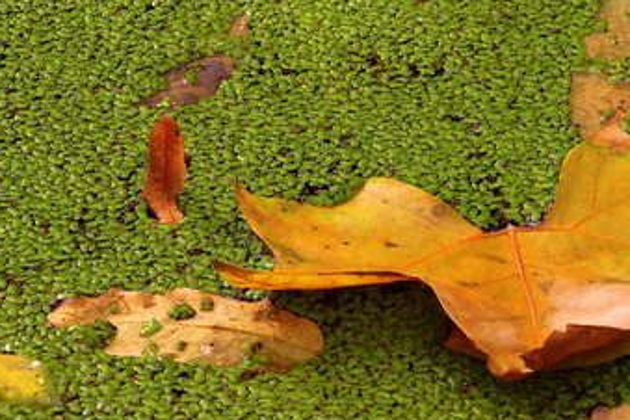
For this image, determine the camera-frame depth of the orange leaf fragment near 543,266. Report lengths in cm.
The distance from the camera to the orange leaf fragment near 543,266 is 45.0 cm.
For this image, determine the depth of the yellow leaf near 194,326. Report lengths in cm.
The distance from the camera to the yellow leaf near 194,326 is 46.8 cm.
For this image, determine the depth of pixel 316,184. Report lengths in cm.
The distance from the camera to pixel 316,184 is 50.9 cm.
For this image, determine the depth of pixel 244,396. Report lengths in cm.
The distance from the camera to pixel 244,396 is 45.7 cm.
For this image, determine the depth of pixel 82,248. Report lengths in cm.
The distance from the camera to pixel 82,248 is 49.6 cm.
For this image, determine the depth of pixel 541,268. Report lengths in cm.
The distance from the camera to pixel 541,268 is 44.9 cm.
